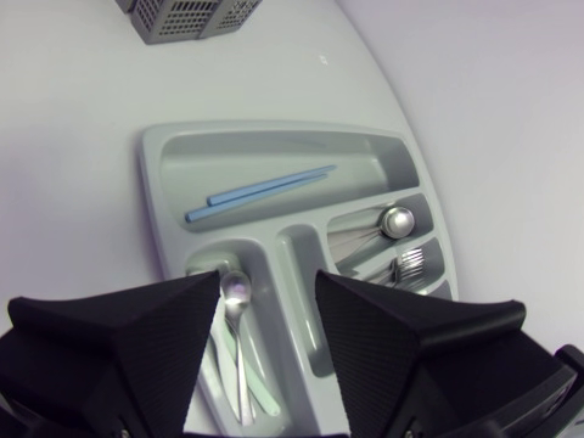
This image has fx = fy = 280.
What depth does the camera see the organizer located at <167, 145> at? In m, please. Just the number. 0.173
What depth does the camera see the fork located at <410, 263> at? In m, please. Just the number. 0.357
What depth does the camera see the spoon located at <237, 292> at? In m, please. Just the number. 0.193
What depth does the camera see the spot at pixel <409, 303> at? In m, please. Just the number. 0.067
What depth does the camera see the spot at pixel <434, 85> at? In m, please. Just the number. 0.535
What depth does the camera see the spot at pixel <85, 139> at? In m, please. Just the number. 0.159
